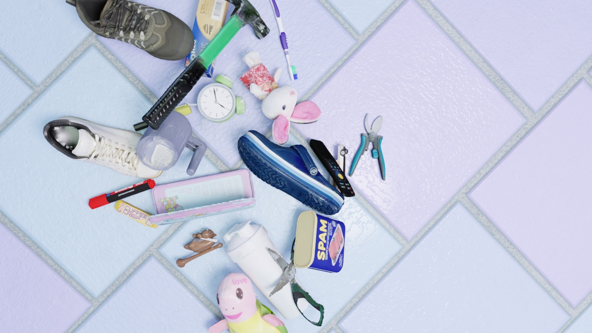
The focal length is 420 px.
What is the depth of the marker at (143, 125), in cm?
89.1
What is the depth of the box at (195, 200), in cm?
86.8
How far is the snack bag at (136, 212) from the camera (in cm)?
89.6
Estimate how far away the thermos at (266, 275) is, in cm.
88.7
